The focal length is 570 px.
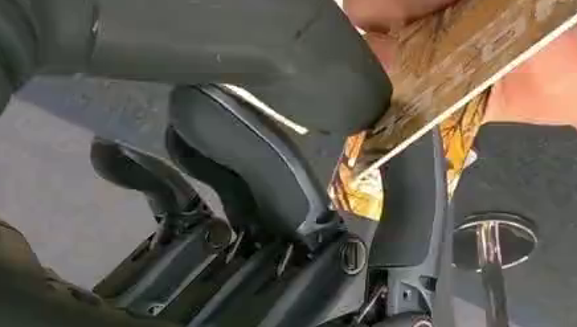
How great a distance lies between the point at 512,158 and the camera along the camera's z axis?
1727 mm

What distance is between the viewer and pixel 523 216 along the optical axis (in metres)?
1.937

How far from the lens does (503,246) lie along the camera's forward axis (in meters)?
2.032

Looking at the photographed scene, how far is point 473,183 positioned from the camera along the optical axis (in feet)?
6.031
